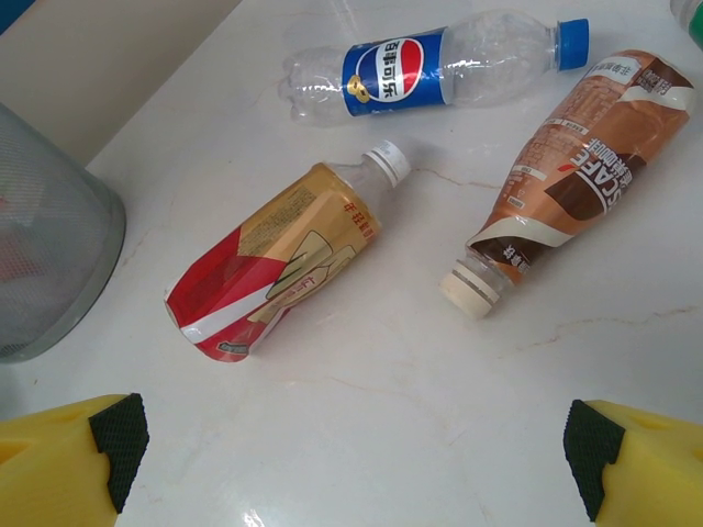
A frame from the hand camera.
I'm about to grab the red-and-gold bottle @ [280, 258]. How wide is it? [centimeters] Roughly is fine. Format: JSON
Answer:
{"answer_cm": 7}
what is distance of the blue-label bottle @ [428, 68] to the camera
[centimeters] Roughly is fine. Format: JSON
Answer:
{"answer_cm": 30}
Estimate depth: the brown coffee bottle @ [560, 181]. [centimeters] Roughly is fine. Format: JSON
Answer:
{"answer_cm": 22}
